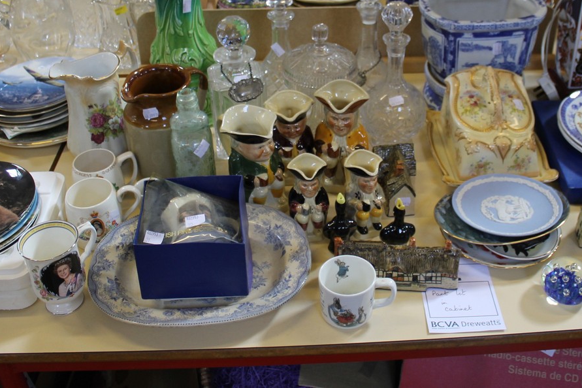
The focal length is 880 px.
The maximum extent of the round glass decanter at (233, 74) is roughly 0.27 m.
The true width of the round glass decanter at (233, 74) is 0.10 m.
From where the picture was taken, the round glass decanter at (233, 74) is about 1.64 m away.
